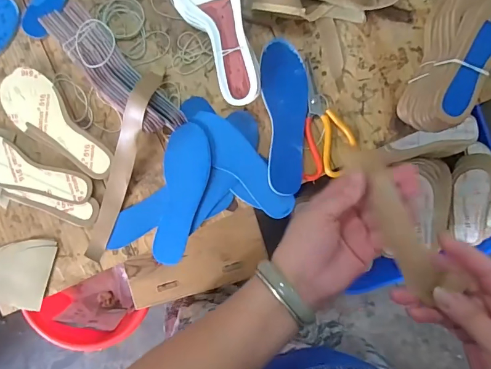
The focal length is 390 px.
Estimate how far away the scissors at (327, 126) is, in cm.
61.3
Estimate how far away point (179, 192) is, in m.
0.615
